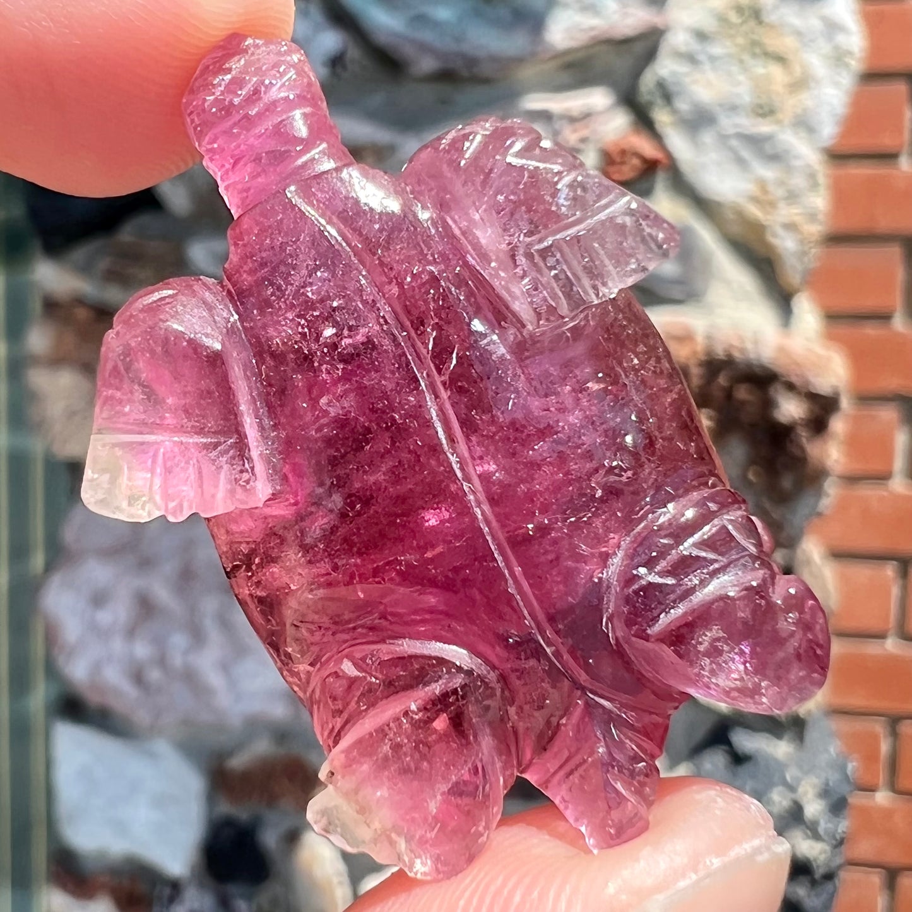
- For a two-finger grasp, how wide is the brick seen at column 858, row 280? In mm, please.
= 90
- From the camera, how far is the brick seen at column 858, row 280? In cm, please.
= 132.1
